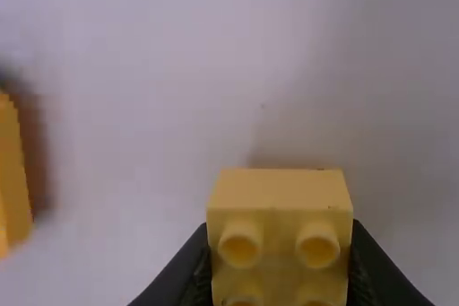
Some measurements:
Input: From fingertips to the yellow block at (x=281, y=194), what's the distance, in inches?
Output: roughly 0.9 in
